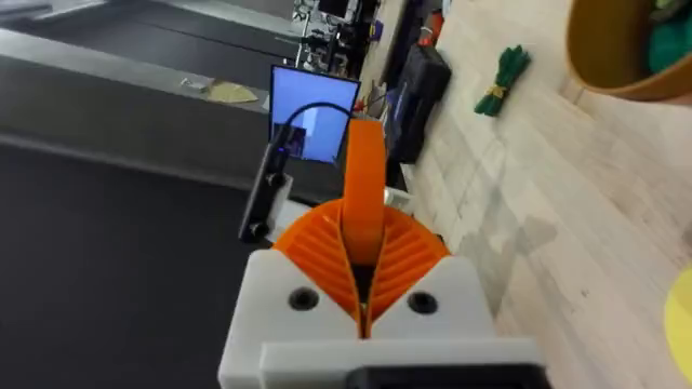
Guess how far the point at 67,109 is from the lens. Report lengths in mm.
The depth is 3258 mm.

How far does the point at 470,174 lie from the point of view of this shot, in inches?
The camera is 23.9 in from the point at 470,174.

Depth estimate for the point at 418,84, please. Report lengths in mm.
Roughly 808 mm from the viewpoint.

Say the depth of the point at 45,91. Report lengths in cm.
The camera is 318.2 cm from the point at 45,91.

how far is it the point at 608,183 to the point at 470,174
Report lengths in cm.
Estimated: 26.8 cm.

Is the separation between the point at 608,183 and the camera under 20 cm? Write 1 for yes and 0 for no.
0

